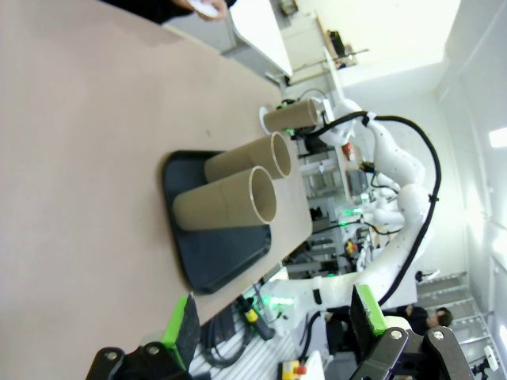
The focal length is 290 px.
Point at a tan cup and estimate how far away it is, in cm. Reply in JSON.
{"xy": [240, 199], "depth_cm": 39.2}
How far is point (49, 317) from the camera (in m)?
0.246
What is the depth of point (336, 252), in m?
2.418
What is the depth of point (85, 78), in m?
0.350
